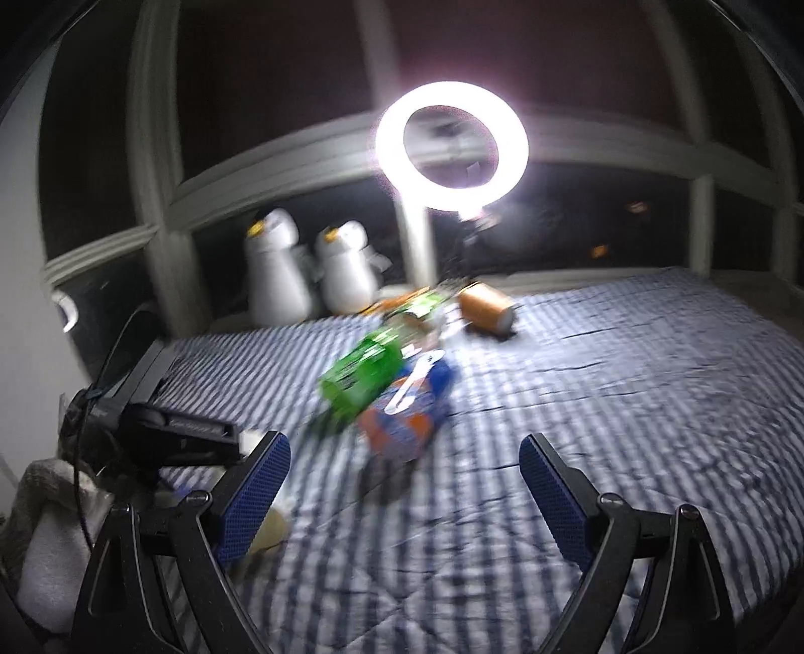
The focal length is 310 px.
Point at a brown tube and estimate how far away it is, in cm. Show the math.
Location: (487, 307)
Endpoints: (458, 293), (513, 322)
Apparent span = √((513 - 458)² + (322 - 293)²) = 62 px
Real span ≈ 10.4 cm
Depth = focal length × real span / apparent span = 310 × 10.4 / 62 = 52.0 cm
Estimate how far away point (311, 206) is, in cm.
70.2
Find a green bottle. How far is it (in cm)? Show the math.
Location: (364, 373)
Endpoints: (330, 403), (399, 341)
Apparent span = √((399 - 330)² + (403 - 341)²) = 93 px
Real span ≈ 12.2 cm
Depth = focal length × real span / apparent span = 310 × 12.2 / 93 = 40.7 cm
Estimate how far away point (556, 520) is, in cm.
7.8
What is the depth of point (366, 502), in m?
0.260
